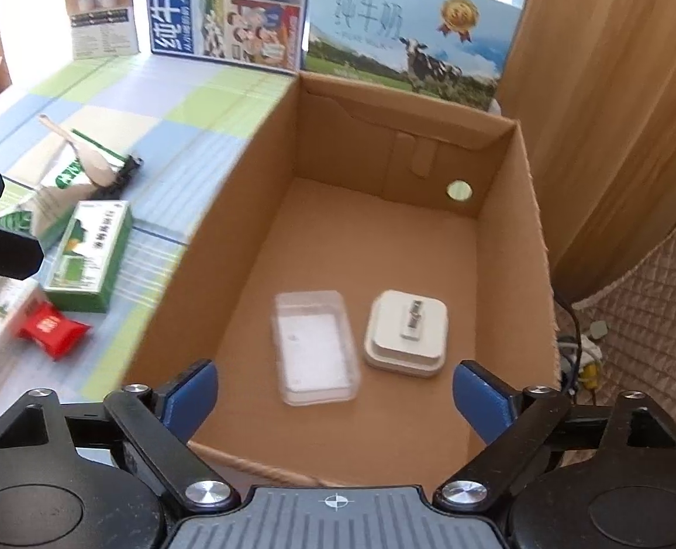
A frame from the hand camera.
Question: What's the 3D distance the spot at pixel (5,159) to the open cardboard box at (524,231) in inches? Digits only.
Answer: 24.2

Question: When you look at this photo, can you tell me which of the two, the wooden spoon at (89,154) or the white plug adapter at (407,332), is positioned farther away from the camera that took it?
Answer: wooden spoon

Question: Which sits closer to the camera, the spot at pixel (458,199) or the red sachet at (51,328), in this frame?
Answer: red sachet at (51,328)

Question: Could you estimate how far the green medicine box at (92,254) is from the camera in inches? Digits only.
Answer: 13.7

Question: How far back from the open cardboard box at (524,231) is the spot at pixel (5,159) along the optical axis in inches? Digits only.
Answer: 5.6

Question: what depth is the spot at pixel (586,172) at
Report lengths in inches. Digits only.
Answer: 27.7

Question: Distance of the spot at pixel (217,112) from the lens in inches? Digits only.
Answer: 21.3

